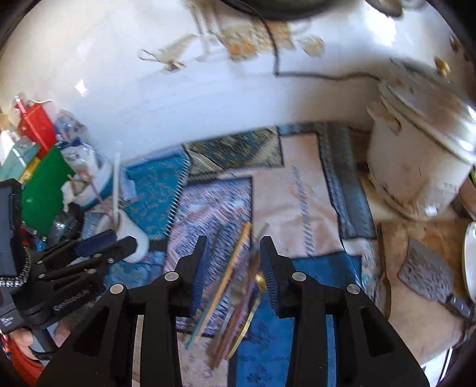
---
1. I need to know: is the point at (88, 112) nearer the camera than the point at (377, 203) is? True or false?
false
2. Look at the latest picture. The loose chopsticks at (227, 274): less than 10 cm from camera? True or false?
false
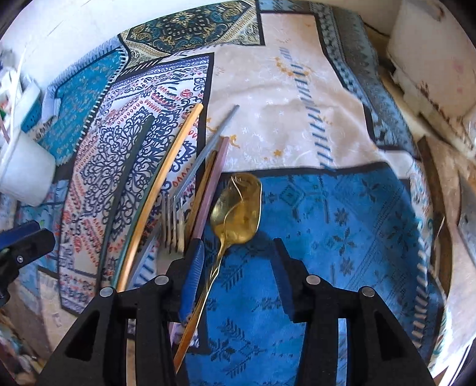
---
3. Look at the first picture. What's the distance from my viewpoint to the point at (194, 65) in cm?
29.3 cm
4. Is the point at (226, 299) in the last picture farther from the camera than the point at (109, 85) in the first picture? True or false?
false
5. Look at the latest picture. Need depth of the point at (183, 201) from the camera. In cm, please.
13.9 cm
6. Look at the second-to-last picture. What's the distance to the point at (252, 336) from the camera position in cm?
21.9 cm
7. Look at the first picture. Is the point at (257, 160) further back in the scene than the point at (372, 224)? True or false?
true
